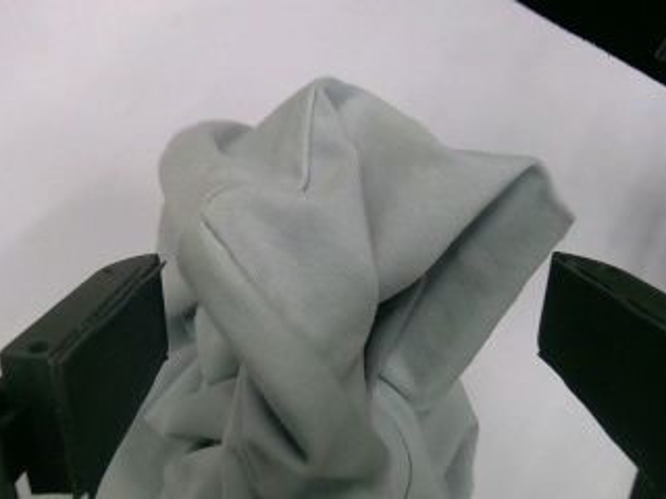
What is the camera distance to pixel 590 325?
82 mm

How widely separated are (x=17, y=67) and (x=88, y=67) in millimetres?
43

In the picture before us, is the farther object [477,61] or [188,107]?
[477,61]

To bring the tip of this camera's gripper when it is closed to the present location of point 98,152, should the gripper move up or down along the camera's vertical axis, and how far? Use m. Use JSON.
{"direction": "up", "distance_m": 0.060}

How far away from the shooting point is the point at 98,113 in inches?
10.77

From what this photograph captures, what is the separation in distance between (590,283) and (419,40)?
1.041 ft

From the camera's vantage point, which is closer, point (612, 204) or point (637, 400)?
point (637, 400)

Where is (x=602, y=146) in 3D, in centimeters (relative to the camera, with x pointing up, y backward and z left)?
(7.6, -34.1, -19.7)

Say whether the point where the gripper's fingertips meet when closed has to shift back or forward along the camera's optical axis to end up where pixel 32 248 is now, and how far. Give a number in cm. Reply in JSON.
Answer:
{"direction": "forward", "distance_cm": 12.2}

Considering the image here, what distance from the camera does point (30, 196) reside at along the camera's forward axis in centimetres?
24.5

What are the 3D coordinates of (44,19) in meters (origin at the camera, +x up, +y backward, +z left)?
(0.156, -0.293, 0.196)

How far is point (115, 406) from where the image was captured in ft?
0.235

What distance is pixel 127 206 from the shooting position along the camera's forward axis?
0.835ft

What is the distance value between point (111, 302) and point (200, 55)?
0.281 m

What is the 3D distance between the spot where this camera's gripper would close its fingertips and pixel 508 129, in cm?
26.6

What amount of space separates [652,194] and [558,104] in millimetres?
92

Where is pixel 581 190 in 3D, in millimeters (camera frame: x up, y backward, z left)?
(41, -321, -171)

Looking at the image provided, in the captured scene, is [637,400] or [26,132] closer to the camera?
[637,400]

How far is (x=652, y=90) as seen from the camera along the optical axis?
0.375 metres

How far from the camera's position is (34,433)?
5.9cm

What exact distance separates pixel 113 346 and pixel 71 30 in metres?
0.311

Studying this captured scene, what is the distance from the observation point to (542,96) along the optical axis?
351mm

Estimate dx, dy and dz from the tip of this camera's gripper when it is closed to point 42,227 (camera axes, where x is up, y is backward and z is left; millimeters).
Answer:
(14, -128, 164)

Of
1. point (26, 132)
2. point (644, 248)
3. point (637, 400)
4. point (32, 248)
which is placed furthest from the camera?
point (644, 248)

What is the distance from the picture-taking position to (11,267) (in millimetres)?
228

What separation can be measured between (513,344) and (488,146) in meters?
0.138

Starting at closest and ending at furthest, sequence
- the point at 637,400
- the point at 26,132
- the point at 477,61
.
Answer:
the point at 637,400, the point at 26,132, the point at 477,61
